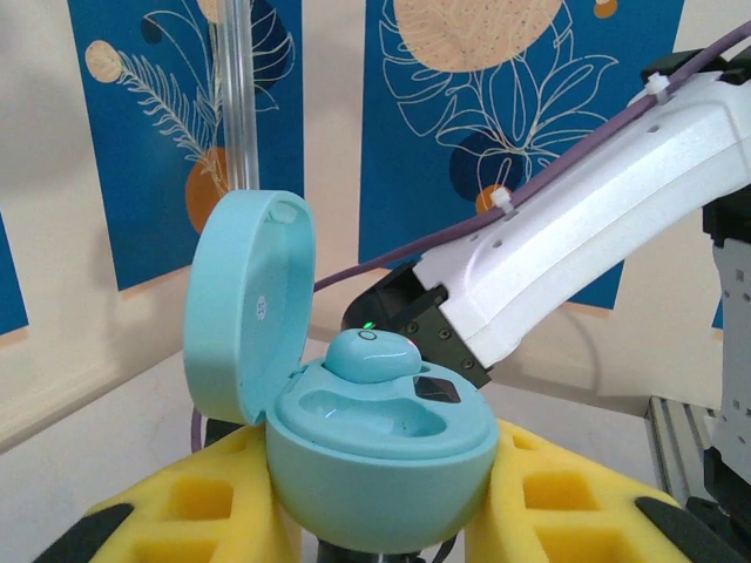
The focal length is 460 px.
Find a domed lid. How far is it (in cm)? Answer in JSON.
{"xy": [223, 339], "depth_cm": 6.4}
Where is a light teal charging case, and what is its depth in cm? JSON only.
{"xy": [381, 439], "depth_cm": 6.5}
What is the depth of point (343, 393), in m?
0.08
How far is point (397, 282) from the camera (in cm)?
26.3
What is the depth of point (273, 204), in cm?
7.5
